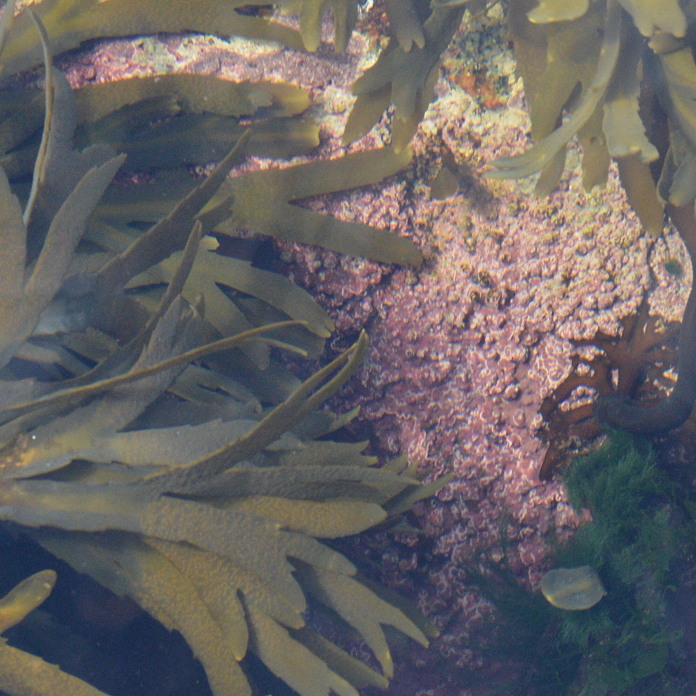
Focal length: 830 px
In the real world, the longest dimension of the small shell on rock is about 2.2 centimeters.
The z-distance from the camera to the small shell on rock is 28.3 centimeters.
